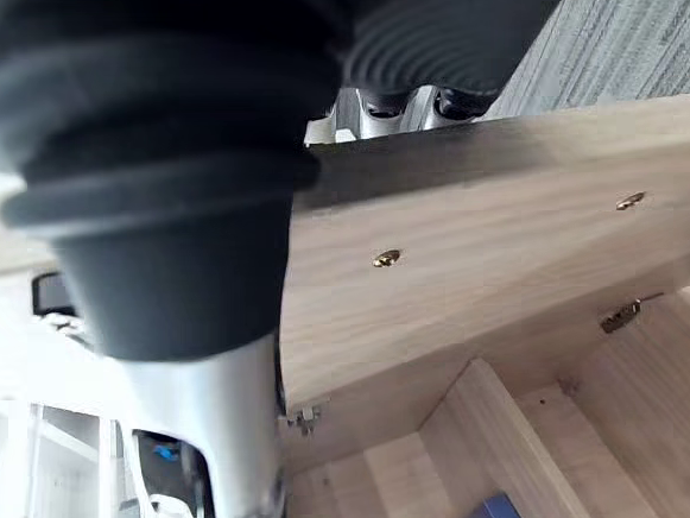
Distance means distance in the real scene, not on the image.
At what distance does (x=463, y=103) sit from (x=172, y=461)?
0.138 metres

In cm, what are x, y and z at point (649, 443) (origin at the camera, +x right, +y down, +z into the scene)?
(43.4, 26.4, 51.7)

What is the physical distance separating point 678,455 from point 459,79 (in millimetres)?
644

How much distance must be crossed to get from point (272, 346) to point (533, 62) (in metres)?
1.008

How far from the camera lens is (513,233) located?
16.3cm

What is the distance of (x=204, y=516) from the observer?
0.088 m

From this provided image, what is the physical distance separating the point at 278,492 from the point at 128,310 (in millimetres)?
75

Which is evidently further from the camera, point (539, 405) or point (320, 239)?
point (539, 405)

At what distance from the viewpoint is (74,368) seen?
0.504ft

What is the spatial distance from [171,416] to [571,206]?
0.185 m

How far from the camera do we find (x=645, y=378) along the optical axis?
0.516m

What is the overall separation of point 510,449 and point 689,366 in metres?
0.318

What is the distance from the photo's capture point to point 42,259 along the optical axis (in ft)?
0.220

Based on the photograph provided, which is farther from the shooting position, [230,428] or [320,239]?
[320,239]

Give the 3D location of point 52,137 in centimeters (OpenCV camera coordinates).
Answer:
(-4.2, -1.8, 4.9)

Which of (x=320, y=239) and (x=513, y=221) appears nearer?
(x=320, y=239)

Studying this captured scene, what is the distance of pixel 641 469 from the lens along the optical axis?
522 millimetres

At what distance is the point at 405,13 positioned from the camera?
7.0 centimetres

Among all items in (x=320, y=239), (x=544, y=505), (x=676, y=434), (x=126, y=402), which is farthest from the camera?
(x=676, y=434)

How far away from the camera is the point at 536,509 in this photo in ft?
1.093

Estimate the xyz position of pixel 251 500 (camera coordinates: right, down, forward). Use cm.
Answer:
(-2.5, 6.4, 9.0)

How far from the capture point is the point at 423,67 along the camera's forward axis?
3.35 inches

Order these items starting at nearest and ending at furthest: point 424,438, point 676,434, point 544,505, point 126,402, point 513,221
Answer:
1. point 126,402
2. point 513,221
3. point 544,505
4. point 676,434
5. point 424,438
